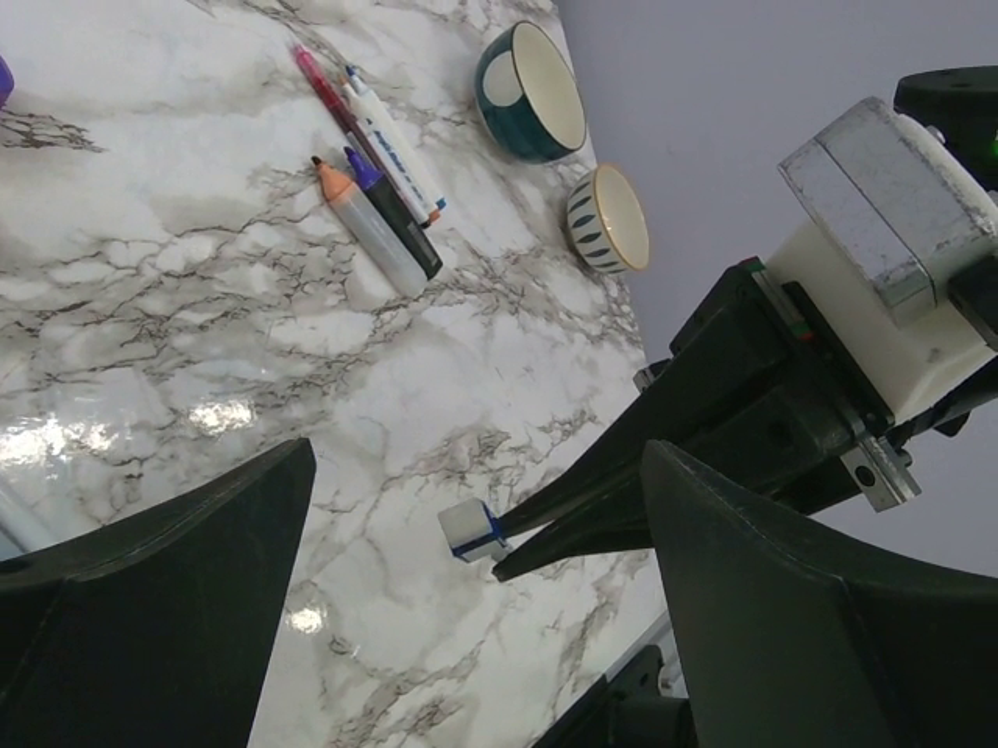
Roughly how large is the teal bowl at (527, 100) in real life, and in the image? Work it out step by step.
True size ≈ 10.6 cm
Opposite edges: (498, 38), (558, 158)
Size in pixels = √((558 − 498)² + (158 − 38)²) = 134 px
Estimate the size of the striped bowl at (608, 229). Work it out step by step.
True size ≈ 9.8 cm
Opposite edges: (591, 172), (620, 271)
Size in pixels = √((620 − 591)² + (271 − 172)²) = 103 px
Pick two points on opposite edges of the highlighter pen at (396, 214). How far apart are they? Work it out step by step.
True size ≈ 9.7 cm
Opposite edges: (347, 149), (439, 271)
Size in pixels = √((439 − 347)² + (271 − 149)²) = 153 px
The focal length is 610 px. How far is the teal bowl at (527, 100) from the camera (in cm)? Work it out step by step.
Distance from the camera = focal length × true size / size in pixels = 610 × 10.6 / 134 = 48.3 cm
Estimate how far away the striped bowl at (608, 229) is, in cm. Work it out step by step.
Distance from the camera = focal length × true size / size in pixels = 610 × 9.8 / 103 = 58.0 cm
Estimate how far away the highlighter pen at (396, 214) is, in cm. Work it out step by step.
Distance from the camera = focal length × true size / size in pixels = 610 × 9.7 / 153 = 38.7 cm
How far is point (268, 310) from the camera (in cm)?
32.3
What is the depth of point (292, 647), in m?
0.292
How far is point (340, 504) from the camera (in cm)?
33.3
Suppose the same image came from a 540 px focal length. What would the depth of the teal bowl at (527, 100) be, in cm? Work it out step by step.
Distance from the camera = focal length × true size / size in pixels = 540 × 10.6 / 134 = 42.7 cm
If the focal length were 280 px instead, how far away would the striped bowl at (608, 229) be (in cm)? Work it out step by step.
Distance from the camera = focal length × true size / size in pixels = 280 × 9.8 / 103 = 26.6 cm
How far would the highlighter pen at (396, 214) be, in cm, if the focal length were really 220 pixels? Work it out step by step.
Distance from the camera = focal length × true size / size in pixels = 220 × 9.7 / 153 = 13.9 cm
